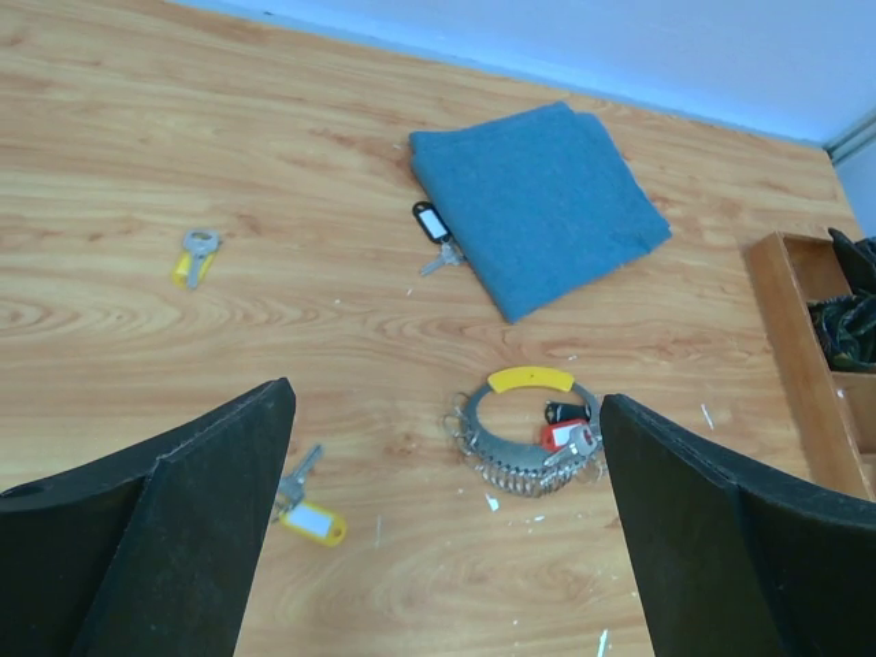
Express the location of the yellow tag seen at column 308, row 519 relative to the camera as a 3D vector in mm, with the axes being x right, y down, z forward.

(-97, 131, 376)

